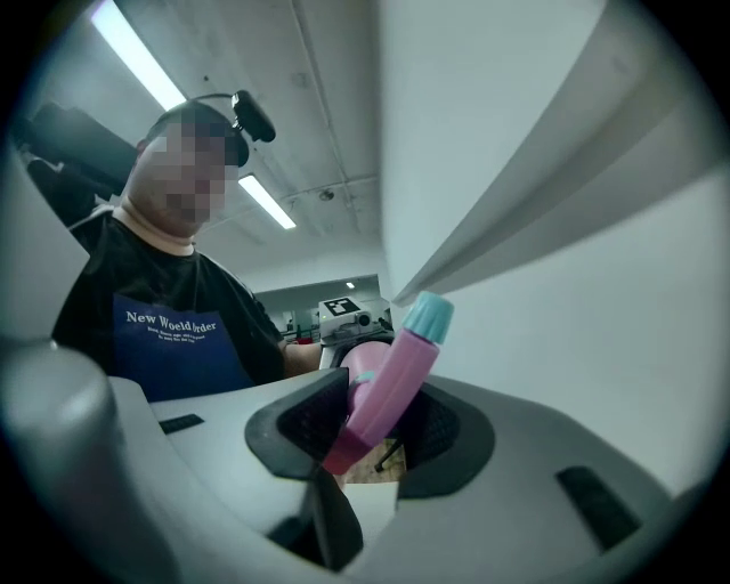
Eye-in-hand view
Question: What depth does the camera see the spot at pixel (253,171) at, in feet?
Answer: About 6.1 ft

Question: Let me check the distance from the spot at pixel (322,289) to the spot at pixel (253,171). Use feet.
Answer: About 14.8 ft

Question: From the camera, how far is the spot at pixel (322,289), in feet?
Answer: About 19.8 ft

